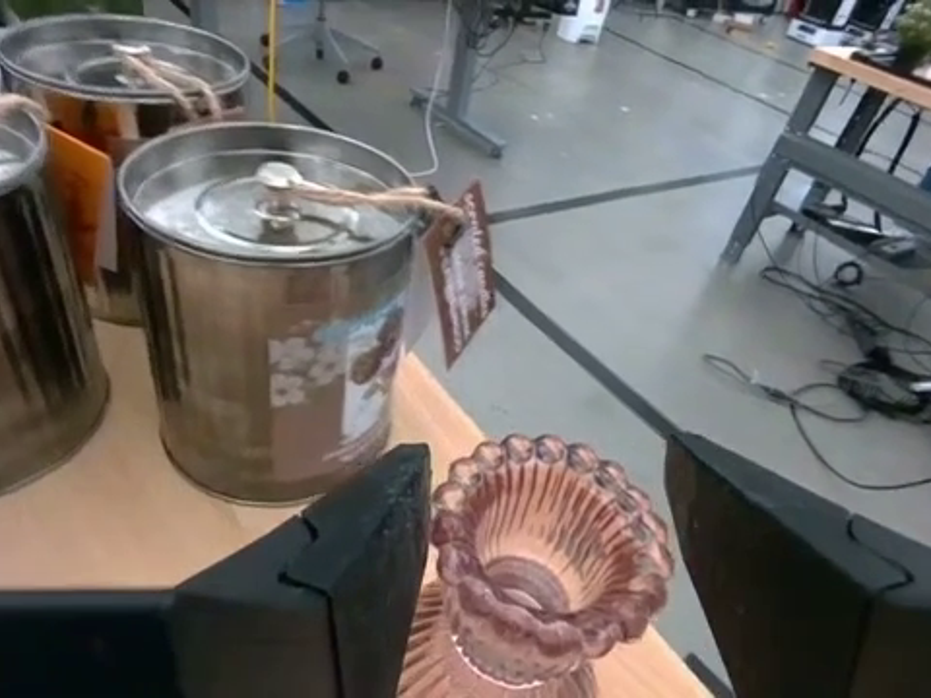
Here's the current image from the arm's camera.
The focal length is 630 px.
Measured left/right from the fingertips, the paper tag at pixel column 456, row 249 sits 20 millimeters left.
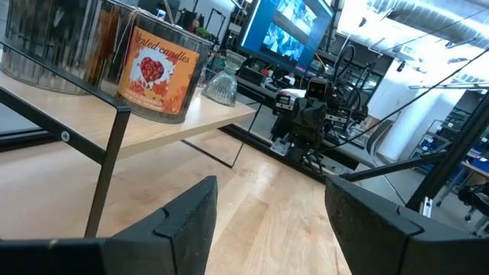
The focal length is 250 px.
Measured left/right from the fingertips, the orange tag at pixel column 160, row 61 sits 90 millimeters left.
